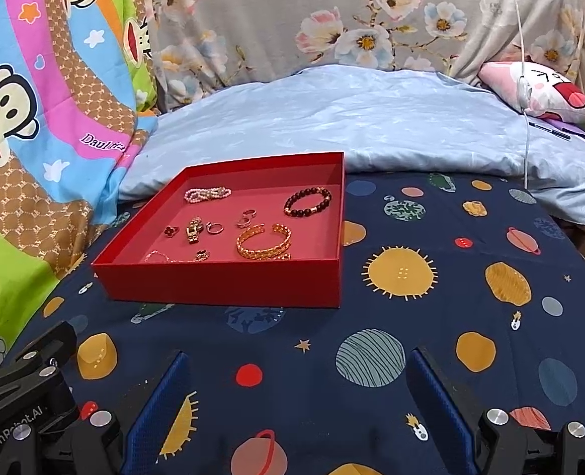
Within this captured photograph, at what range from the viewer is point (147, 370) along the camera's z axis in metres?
0.215

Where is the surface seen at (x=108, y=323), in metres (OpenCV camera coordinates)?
(-0.182, 0.080, 0.261)

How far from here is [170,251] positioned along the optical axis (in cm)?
35.0

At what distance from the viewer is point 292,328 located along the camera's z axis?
9.22 inches

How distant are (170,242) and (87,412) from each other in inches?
9.04

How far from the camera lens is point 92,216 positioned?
1.397 ft

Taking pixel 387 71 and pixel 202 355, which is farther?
pixel 387 71

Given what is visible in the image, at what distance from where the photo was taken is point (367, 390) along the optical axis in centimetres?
18.3

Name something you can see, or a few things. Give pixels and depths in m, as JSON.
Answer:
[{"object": "red tray", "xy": [221, 286], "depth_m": 0.248}]

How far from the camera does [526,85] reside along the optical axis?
1.236 feet

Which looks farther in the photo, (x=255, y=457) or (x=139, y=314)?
(x=139, y=314)

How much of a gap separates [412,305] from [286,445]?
0.147m

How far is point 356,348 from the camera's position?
212 mm

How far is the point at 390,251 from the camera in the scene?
29.9 cm

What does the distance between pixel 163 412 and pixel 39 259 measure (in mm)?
395

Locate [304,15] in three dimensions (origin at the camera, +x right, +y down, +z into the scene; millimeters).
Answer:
(38, -815, 925)

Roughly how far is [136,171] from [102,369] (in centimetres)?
41.2

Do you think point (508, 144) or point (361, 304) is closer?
point (361, 304)
